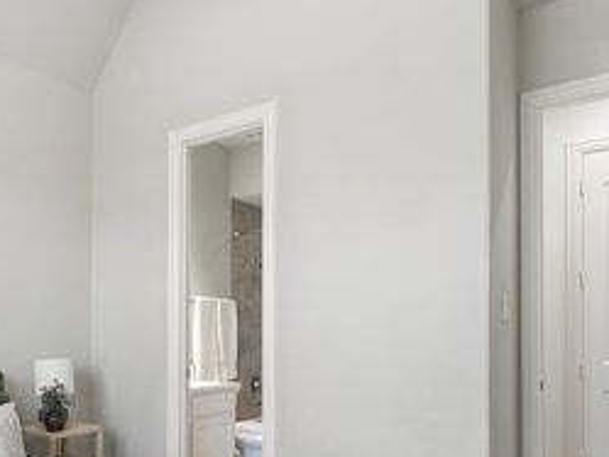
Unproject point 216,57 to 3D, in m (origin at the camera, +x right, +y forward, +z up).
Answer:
(-0.56, 3.80, 0.96)

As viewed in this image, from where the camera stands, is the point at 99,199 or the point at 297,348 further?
the point at 99,199

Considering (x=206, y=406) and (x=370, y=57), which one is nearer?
(x=370, y=57)

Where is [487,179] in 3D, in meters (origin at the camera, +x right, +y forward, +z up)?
(0.72, 3.02, 0.17)

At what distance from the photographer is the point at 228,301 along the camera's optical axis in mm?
5402

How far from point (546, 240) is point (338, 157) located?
1.94 m

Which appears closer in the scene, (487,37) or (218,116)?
(487,37)

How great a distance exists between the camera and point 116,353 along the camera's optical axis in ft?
12.8

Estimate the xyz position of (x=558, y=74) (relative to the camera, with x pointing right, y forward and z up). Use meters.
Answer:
(1.19, 3.74, 0.71)

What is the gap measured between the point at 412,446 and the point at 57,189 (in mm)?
2674

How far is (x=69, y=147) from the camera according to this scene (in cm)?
409

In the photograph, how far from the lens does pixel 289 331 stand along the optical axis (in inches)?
130

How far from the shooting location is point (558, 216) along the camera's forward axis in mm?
4660

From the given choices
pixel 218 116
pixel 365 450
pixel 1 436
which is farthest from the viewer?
pixel 218 116

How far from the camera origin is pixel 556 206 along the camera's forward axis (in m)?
4.67

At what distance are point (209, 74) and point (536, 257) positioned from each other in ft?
6.70

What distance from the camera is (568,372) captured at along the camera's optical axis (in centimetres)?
450

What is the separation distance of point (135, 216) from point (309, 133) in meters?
1.28

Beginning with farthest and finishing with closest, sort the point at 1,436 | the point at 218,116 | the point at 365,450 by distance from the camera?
the point at 218,116 > the point at 365,450 > the point at 1,436

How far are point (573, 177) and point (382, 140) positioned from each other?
1.93 metres

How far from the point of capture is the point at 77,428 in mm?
3370

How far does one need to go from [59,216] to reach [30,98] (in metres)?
0.75

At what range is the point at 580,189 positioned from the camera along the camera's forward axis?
4.66m
